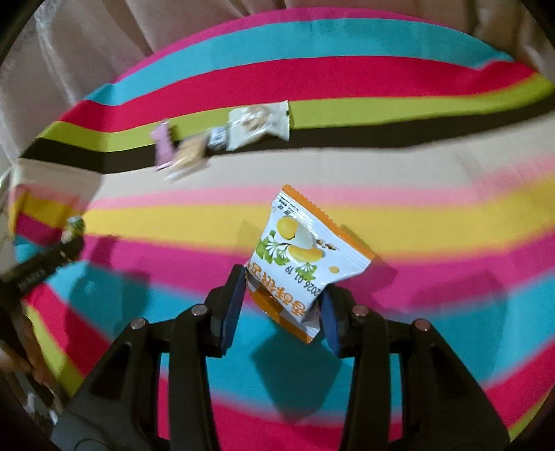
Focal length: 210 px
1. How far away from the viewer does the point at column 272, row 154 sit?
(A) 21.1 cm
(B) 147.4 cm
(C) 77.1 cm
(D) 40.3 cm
A
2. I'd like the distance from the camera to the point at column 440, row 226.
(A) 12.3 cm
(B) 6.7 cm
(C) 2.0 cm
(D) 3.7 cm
A
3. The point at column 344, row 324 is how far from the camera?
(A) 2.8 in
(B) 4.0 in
A
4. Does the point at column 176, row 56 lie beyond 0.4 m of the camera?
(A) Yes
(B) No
B
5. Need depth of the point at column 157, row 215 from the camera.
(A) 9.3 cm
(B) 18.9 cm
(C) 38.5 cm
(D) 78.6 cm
B
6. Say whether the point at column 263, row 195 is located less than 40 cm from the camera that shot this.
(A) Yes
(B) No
A
